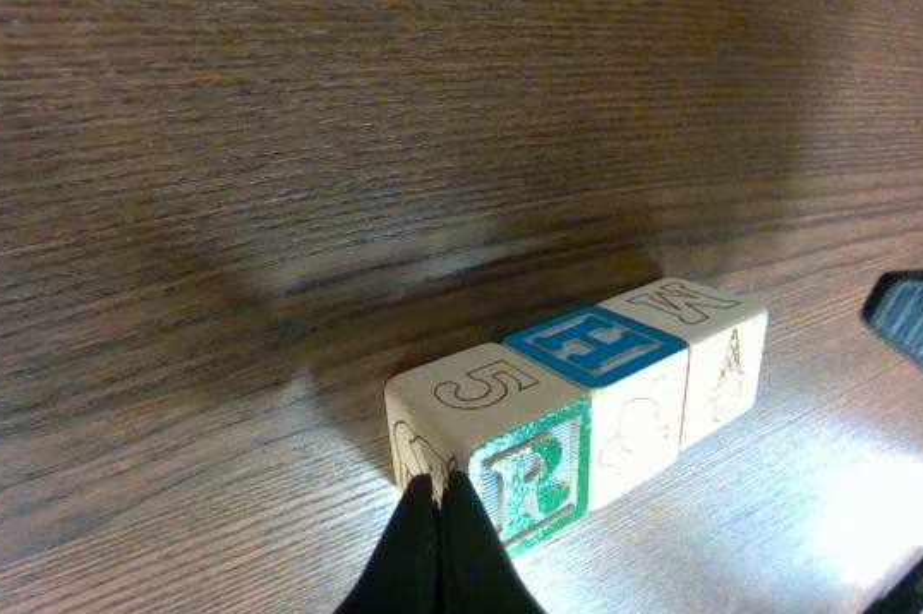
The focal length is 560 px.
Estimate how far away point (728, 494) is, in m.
0.225
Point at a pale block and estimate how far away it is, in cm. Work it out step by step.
Location: (711, 316)
Edge pixels: (666, 278), (743, 412)
Size in the image = sqrt((743 - 666)**2 + (412 - 278)**2) = 155 px
Actual size ~ 3.9 cm
Depth = focal length * actual size / size in the image = 560 * 3.9 / 155 = 14.1 cm
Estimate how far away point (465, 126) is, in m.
0.111
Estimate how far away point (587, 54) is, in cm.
12.2
